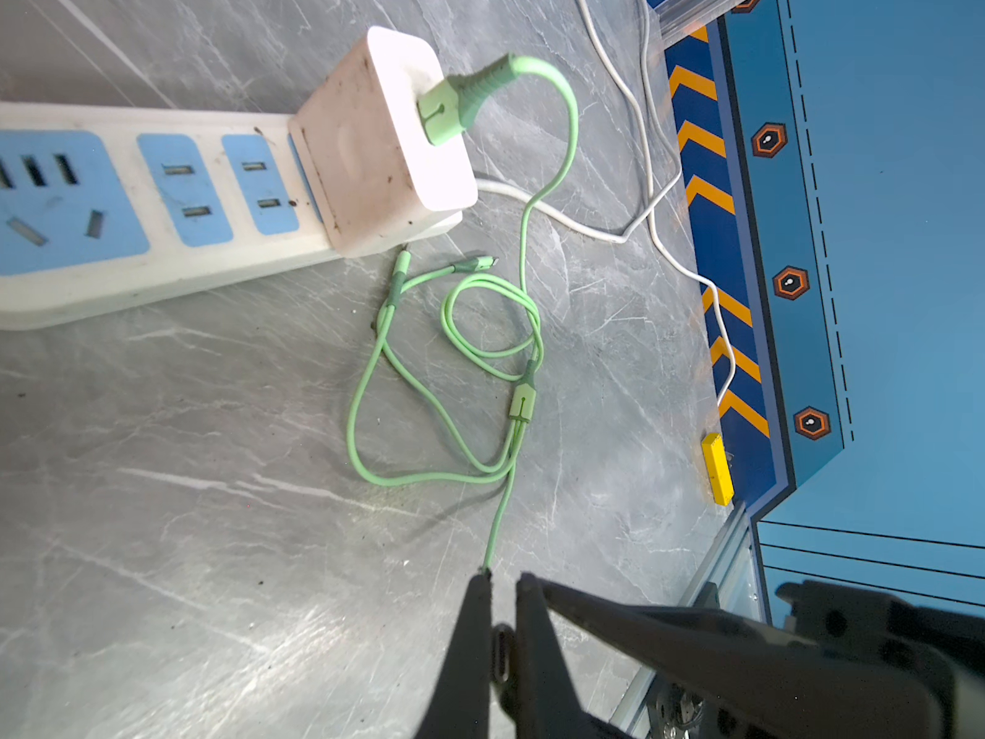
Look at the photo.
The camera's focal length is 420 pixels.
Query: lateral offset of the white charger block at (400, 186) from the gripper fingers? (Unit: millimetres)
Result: left by 35
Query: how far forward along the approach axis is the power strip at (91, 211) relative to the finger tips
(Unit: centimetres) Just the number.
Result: 6.1
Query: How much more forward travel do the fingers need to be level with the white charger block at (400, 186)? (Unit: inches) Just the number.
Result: 3.4
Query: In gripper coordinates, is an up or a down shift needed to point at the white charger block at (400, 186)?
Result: up
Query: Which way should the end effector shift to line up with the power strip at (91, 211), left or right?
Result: left
